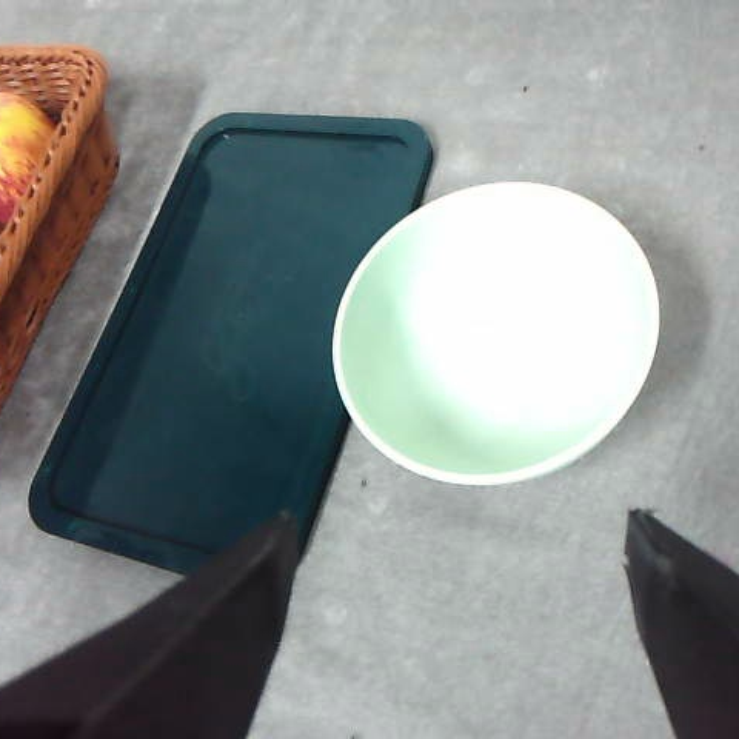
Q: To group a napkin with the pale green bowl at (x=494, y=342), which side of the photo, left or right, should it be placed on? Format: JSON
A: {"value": "right"}
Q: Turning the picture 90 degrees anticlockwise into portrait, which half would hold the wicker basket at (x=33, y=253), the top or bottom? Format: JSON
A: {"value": "bottom"}
